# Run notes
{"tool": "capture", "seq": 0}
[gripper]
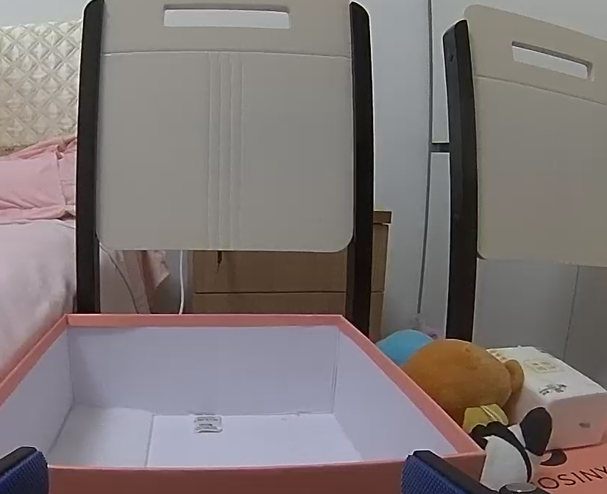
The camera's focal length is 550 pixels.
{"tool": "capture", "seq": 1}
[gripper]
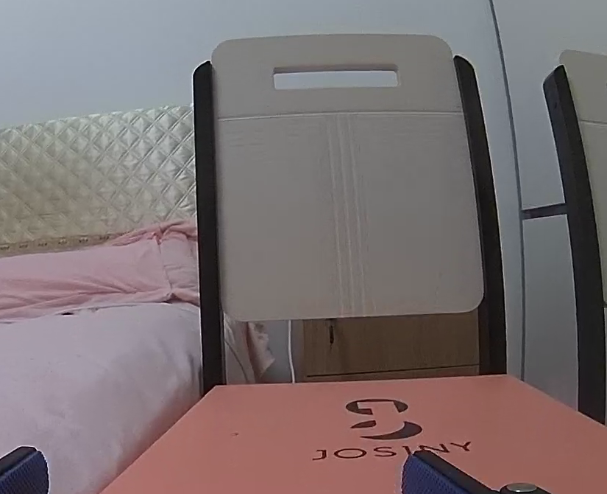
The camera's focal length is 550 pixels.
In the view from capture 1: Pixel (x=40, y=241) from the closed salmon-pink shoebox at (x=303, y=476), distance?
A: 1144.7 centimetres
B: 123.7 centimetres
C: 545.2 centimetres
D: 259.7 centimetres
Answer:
B
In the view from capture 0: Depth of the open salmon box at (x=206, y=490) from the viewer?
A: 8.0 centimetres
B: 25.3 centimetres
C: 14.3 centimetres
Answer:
B
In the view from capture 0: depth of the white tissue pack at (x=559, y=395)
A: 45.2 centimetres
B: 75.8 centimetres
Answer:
A
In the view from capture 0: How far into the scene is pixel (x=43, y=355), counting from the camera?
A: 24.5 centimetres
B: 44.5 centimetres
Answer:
B
